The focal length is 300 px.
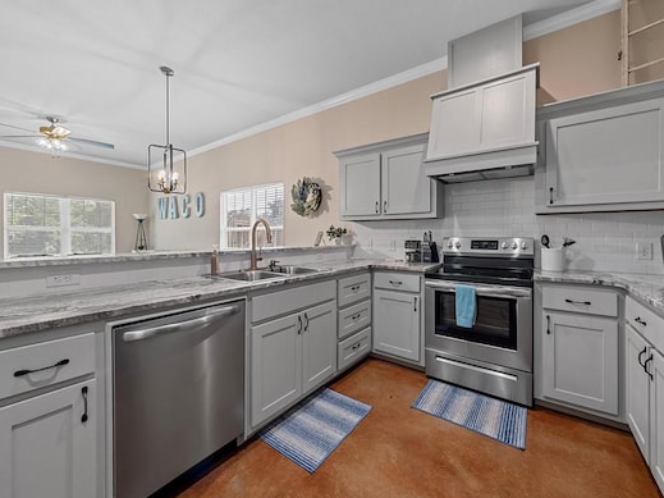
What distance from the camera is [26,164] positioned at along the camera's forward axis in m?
5.57

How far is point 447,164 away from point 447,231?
76cm

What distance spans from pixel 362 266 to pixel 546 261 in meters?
1.45

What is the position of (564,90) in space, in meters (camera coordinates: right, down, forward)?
(1.95, -1.33, 2.45)

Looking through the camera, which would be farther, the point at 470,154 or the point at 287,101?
the point at 287,101

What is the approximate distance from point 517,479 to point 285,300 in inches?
61.7

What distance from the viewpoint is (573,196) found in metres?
2.19

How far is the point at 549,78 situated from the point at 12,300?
3913mm

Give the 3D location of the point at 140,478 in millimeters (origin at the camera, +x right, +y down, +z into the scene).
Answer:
(-825, 983, 1335)

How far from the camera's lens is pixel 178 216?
21.2ft

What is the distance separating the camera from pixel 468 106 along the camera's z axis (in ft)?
8.18

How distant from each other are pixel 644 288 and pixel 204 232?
6.12 metres

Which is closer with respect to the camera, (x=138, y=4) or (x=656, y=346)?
(x=656, y=346)

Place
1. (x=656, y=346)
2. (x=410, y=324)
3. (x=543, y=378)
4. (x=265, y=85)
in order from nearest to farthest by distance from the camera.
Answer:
(x=656, y=346)
(x=543, y=378)
(x=410, y=324)
(x=265, y=85)

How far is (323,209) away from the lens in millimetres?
3974

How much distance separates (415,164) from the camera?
293cm

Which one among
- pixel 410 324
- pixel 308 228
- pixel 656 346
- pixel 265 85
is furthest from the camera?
pixel 308 228

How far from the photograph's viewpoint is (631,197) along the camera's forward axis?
199cm

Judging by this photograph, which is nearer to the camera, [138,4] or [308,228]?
[138,4]

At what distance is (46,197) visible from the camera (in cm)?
581

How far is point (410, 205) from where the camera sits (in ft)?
9.76

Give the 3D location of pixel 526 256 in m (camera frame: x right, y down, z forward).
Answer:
(1.66, 0.06, 2.54)

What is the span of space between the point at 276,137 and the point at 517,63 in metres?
3.21
